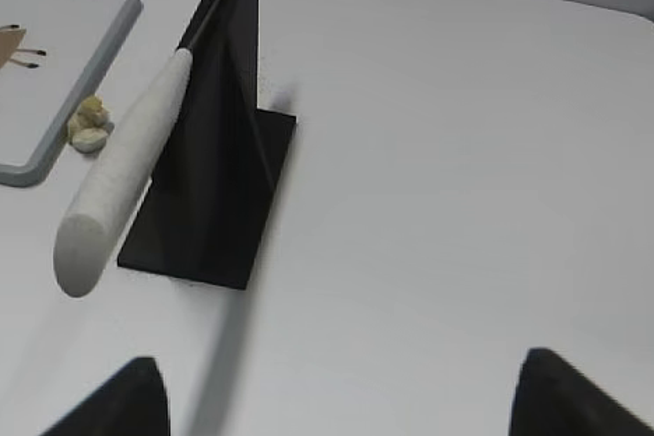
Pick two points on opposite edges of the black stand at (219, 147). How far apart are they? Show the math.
Actual size ≈ 17.0 cm
Edge pixels: (181, 277), (258, 19)
Apparent size = √((258 − 181)² + (277 − 19)²) = 269 px
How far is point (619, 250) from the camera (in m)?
0.458
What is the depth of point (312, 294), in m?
0.409
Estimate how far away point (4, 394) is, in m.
0.352
